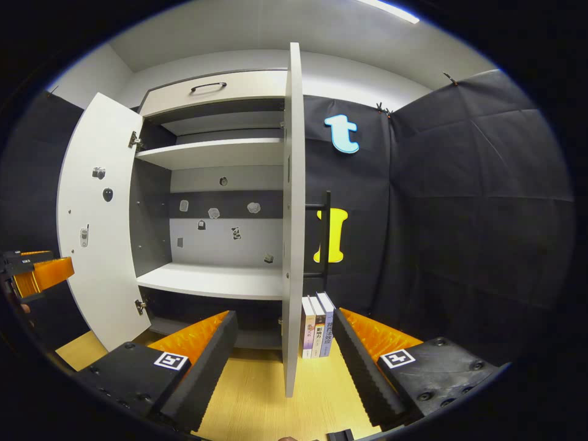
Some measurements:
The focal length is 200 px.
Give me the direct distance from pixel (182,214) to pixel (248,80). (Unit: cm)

55.3cm

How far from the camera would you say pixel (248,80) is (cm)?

41.1cm

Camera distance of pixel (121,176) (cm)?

35.3cm

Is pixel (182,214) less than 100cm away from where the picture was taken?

Yes

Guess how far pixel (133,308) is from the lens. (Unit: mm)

361mm

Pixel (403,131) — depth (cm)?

81.4cm

